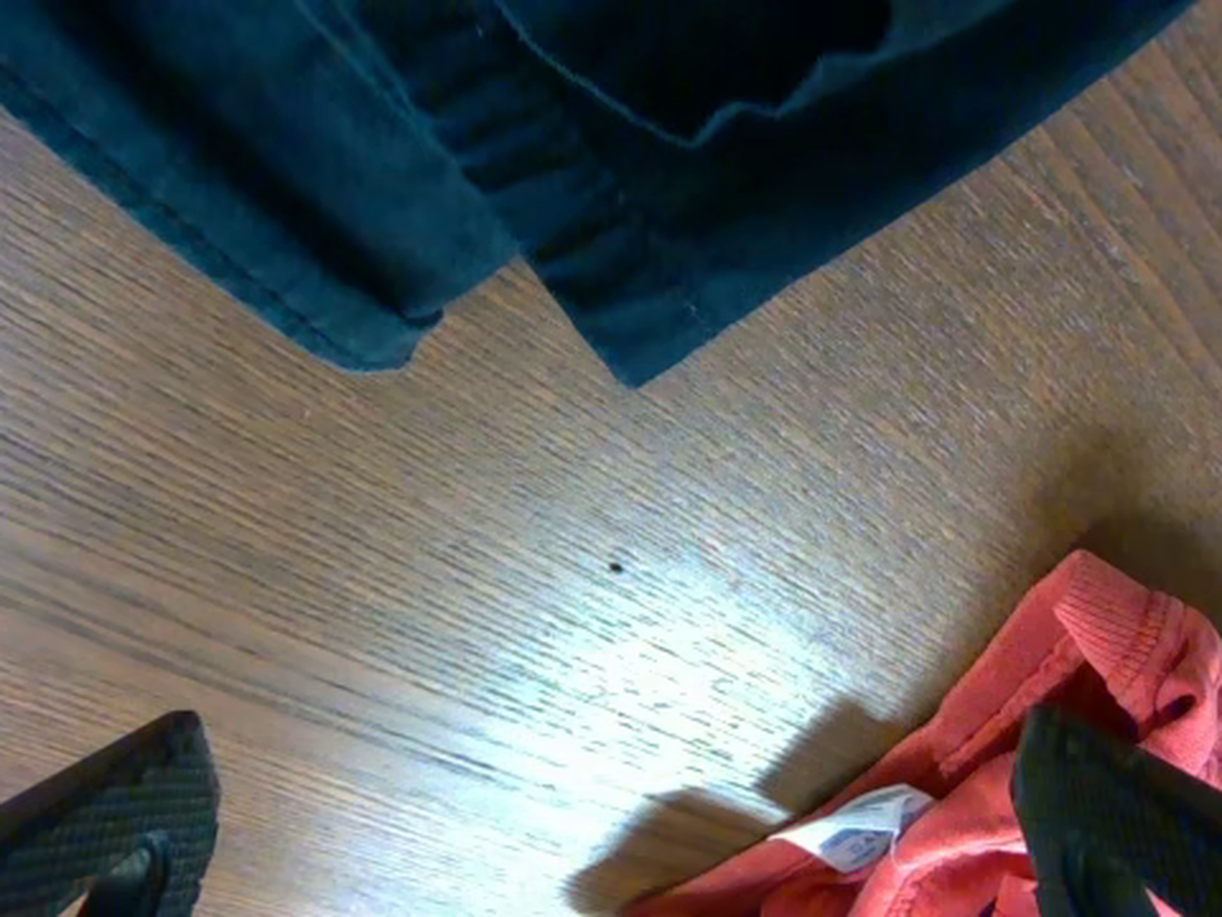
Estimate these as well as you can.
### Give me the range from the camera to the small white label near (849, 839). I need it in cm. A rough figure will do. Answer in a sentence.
The depth of the small white label near (849, 839) is 20 cm.

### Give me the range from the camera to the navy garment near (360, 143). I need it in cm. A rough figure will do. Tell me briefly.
The depth of the navy garment near (360, 143) is 9 cm.

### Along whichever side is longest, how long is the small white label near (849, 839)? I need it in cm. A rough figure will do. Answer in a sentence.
Along its longest axis, the small white label near (849, 839) measures 3 cm.

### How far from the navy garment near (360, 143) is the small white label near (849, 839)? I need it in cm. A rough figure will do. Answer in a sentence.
The estimated distance from the navy garment near (360, 143) to the small white label near (849, 839) is 19 cm.

